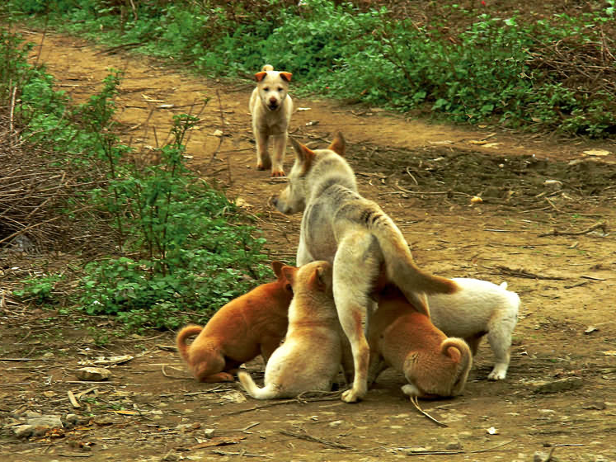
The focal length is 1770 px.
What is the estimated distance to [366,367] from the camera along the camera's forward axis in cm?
1042

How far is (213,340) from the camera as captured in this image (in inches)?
444

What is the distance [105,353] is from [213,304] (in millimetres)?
1664

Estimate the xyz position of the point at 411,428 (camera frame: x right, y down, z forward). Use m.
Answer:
(0.55, 1.06, 9.49)

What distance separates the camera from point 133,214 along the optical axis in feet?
53.7

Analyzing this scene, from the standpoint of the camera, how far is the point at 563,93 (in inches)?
973

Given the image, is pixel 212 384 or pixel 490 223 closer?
pixel 212 384

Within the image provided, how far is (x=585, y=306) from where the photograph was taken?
13.9 m

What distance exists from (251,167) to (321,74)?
741 cm

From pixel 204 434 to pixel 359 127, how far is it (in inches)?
628

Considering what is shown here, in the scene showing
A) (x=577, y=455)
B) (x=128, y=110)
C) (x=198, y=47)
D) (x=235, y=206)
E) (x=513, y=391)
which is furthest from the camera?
(x=198, y=47)

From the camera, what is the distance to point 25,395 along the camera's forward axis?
10.7m

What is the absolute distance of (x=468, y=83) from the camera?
25.9 metres

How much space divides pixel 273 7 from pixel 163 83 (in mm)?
3237

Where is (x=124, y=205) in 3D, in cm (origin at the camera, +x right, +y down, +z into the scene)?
(-170, -23, 1639)

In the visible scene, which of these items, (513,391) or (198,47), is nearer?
(513,391)

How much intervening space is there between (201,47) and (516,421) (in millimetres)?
22560

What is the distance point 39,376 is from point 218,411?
1.60m

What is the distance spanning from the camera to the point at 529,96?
25.0m

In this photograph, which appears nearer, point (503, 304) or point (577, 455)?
point (577, 455)

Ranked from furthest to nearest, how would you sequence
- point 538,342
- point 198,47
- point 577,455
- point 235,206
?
point 198,47, point 235,206, point 538,342, point 577,455

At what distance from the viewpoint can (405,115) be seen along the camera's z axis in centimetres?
2624

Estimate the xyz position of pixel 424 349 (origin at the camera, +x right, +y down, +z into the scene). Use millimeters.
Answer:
(685, 697, 10399)
